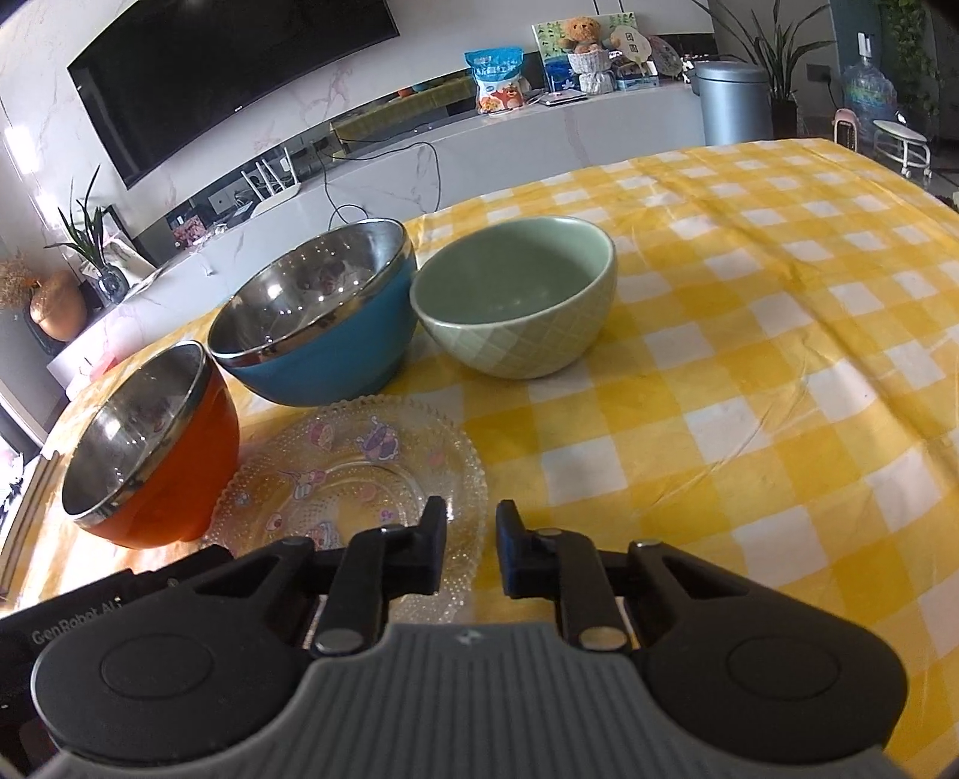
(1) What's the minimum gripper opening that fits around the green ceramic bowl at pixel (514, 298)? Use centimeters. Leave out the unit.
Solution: 8.1
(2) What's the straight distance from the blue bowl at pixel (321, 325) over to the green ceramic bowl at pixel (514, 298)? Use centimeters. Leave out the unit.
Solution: 10.5
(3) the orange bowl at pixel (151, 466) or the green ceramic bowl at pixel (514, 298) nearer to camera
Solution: orange bowl
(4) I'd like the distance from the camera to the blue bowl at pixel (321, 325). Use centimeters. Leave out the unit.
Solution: 18.2
